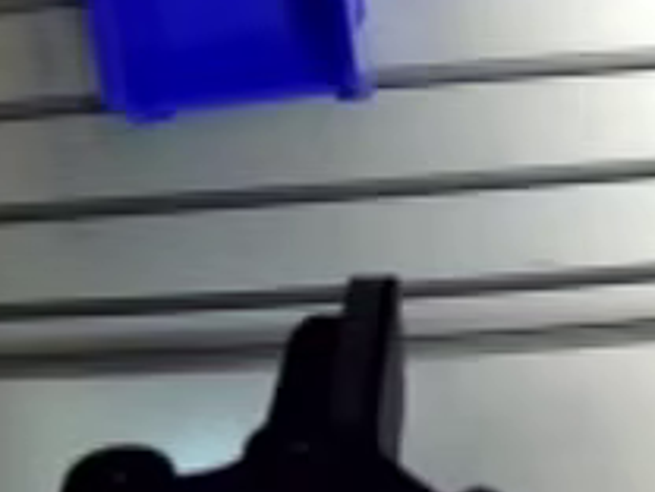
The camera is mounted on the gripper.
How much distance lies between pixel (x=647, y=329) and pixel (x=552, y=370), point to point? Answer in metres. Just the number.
0.048
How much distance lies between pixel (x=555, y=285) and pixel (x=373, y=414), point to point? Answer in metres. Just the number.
0.429
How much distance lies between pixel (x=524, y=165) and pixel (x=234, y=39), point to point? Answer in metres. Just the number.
0.140
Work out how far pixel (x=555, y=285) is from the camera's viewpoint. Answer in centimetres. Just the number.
55.3
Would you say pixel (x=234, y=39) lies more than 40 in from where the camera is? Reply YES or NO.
NO
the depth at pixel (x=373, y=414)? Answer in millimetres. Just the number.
136
